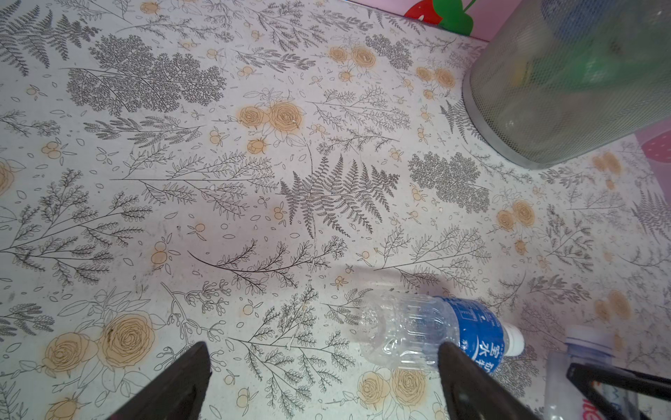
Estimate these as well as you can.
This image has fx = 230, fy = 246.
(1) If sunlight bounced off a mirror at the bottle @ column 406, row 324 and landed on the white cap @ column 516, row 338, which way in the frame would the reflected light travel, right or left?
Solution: Right
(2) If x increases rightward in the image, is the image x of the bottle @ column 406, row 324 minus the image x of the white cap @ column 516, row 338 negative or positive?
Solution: Negative
